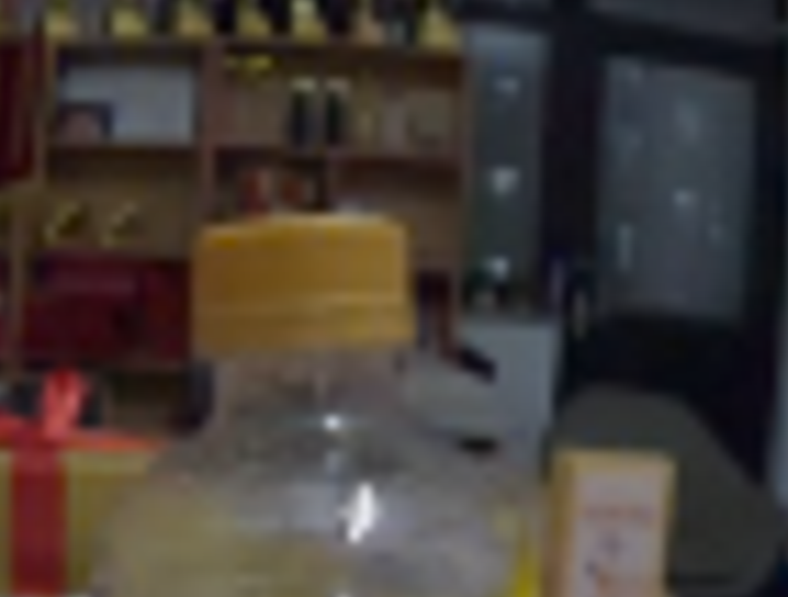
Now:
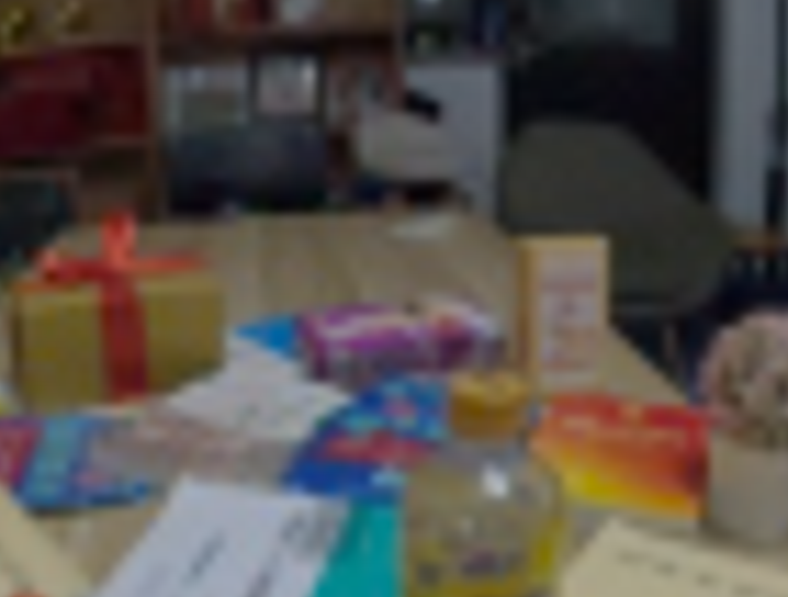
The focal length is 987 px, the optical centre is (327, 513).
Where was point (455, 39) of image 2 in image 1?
[516, 297]
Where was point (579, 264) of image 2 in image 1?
[632, 489]
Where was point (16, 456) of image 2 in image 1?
out of view
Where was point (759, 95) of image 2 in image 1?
out of view
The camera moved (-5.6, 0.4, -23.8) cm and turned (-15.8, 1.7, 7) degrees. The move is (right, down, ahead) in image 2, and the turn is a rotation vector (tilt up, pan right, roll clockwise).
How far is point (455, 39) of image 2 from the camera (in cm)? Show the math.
Same point in image 1: (516, 297)
Lens distortion: too large to triangulate
Estimated depth ≈ 329.0 cm
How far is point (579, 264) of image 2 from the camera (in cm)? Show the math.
Same point in image 1: (632, 489)
Lens distortion: too large to triangulate
Estimated depth ≈ 93.2 cm
